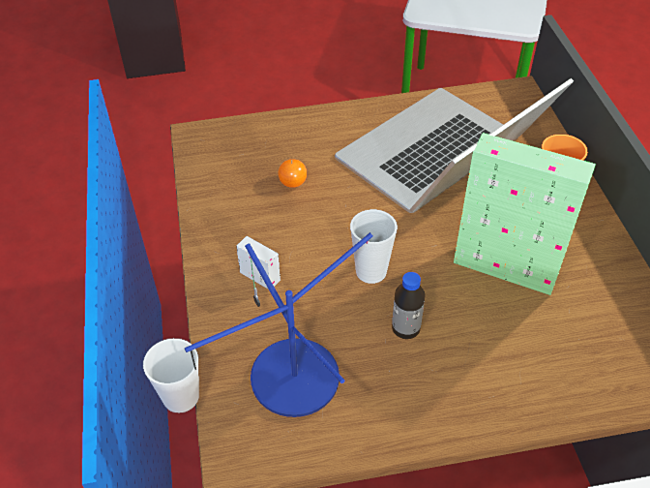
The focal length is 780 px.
The estimated depth of the bottle seen at (408, 307) from the camera is 1.3 m.
Looking through the camera, pixel (224, 442) is about 1.3 m away.
The estimated depth of the cup seen at (173, 369) from the camera is 1.3 m.
Taking depth into account, the box seen at (519, 211) and the cup seen at (173, 369) are 0.6 m apart.
Looking at pixel (453, 147) and the box seen at (519, 211), the camera sits closer to the box seen at (519, 211).
